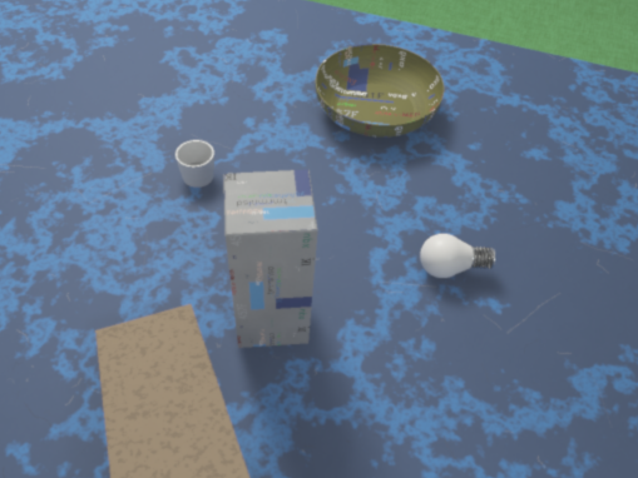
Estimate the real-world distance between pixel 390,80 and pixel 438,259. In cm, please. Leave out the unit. 23.7
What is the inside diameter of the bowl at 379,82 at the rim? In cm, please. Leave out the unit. 11.6
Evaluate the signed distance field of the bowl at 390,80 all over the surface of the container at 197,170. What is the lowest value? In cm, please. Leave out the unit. 11.0
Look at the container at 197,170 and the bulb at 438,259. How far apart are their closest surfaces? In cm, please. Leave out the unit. 18.6
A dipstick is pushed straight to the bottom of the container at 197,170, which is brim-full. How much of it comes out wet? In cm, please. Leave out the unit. 2.2
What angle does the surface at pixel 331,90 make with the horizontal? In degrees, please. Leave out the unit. 35
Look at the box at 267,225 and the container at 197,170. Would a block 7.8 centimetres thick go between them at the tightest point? yes
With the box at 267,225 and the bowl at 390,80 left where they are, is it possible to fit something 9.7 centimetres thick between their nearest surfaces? yes
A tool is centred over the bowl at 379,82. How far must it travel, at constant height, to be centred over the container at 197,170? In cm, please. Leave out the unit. 18.5
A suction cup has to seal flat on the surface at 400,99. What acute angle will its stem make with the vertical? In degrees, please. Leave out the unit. 1
